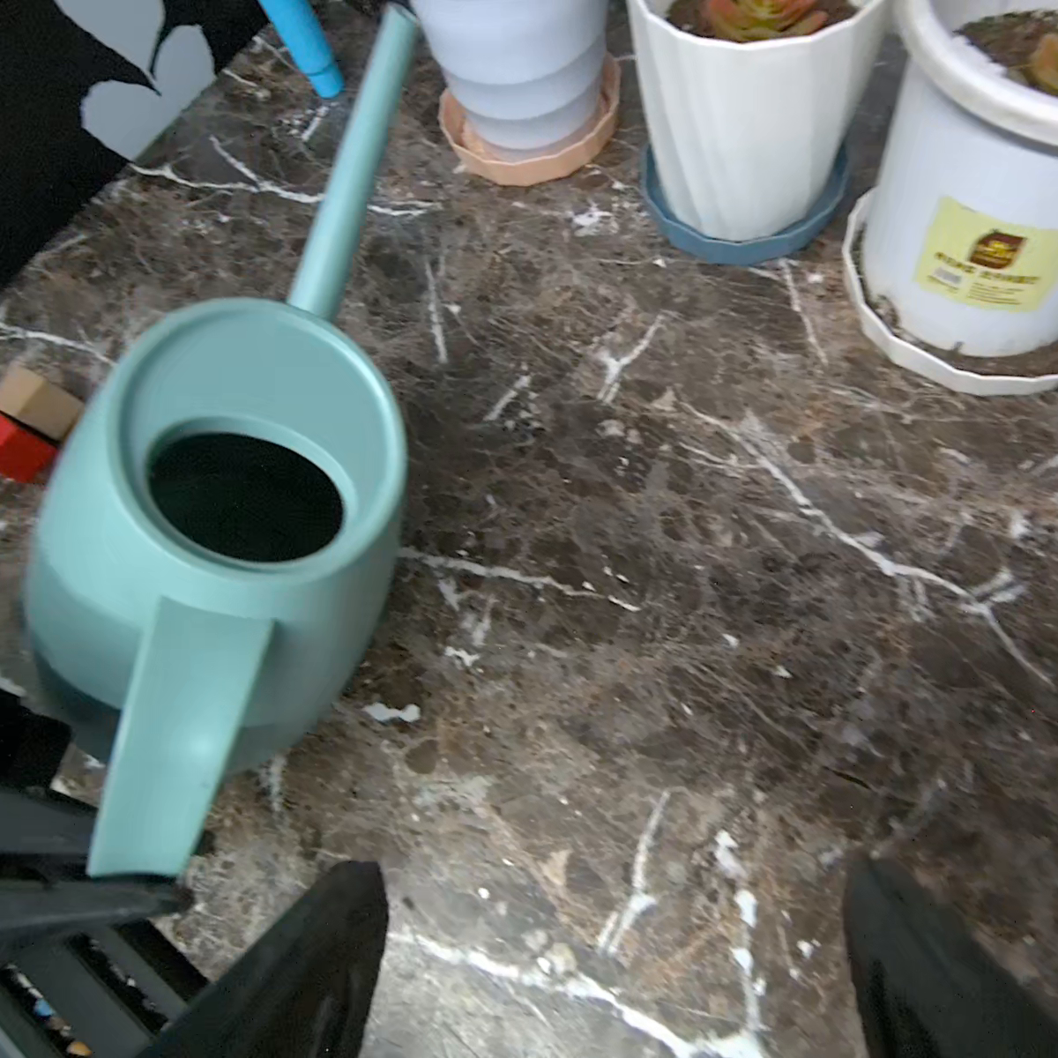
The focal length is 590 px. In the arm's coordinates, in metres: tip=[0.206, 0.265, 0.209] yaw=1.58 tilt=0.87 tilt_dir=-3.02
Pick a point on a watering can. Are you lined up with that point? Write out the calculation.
Watering can: at (211, 563)
Spot straight below the gripper: (667, 837)
Error right in the image ≈ -0.096 m
Error up in the image ≈ 0.060 m
Image right, in the arm's axes = (cos(yaw), sin(yaw)) = (cos(1.58), sin(1.58)) = (-0.009, 1.000)
Image up, in the arm's axes = (-sin(yaw), cos(yaw)) = (-1.000, -0.009)
Move = error right · image right + error up · image up = -0.096 · (-0.009, 1.000) + 0.060 · (-1.000, -0.009) = (-0.059, -0.097) m
New position = tip + move = (0.206, 0.265) + (-0.059, -0.097) = (0.147, 0.168) m
Length of the move = √((-0.059)² + (-0.097)²) = 0.114 m
Lined up (within 0.02 m)? 0.114 ≥ 0.02, so no
